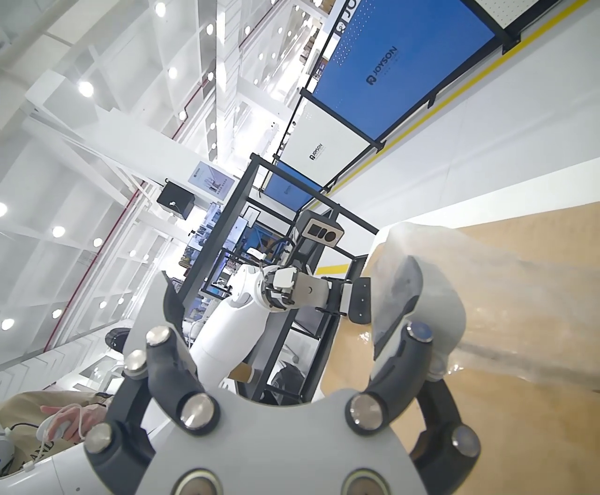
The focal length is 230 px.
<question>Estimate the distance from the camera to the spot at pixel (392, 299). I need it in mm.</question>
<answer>~91 millimetres</answer>
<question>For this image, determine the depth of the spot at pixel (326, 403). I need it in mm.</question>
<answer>~61 millimetres</answer>
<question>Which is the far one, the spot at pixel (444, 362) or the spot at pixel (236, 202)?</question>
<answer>the spot at pixel (236, 202)</answer>
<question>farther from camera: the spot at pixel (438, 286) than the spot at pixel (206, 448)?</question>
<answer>yes</answer>
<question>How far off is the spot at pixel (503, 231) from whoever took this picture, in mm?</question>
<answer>~189 millimetres</answer>
